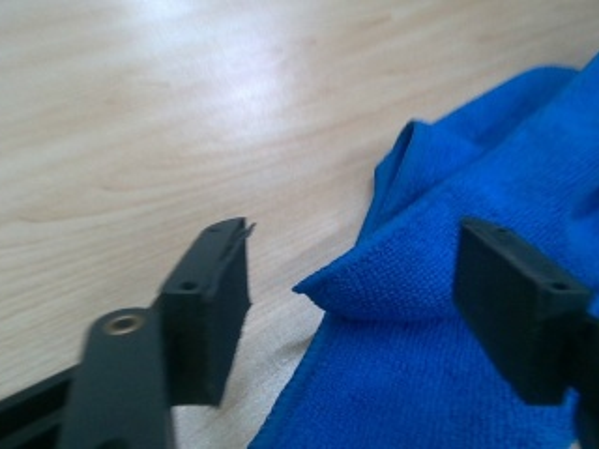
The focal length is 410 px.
Range to point x=405, y=420? Answer in centimeters. Leave out the unit. -> 10.2
What's the z-distance of point x=545, y=292 from the camera? Answer in centimeters. Leave out the unit. -> 6.7
Can you tell how far point x=219, y=109 is from the camera? Answer in centimeters. Leave out the unit. -> 20.5
i need the depth for point x=173, y=328
Answer in centimeters. Leave out the unit. -> 6.9
distance from camera to point x=58, y=206? Answer in centimeters. Leave out the unit. -> 15.9
10 centimeters — is point x=538, y=260 closer than that to the camera? True or false? -> True.
How far does point x=425, y=386 lie from the point of view of this shot? Answer in centimeters. Leave out the unit. -> 10.9
Please compute the straight-line distance between point x=538, y=260 and point x=58, y=206. Answer in centimeters. Leave out the unit. -> 16.2
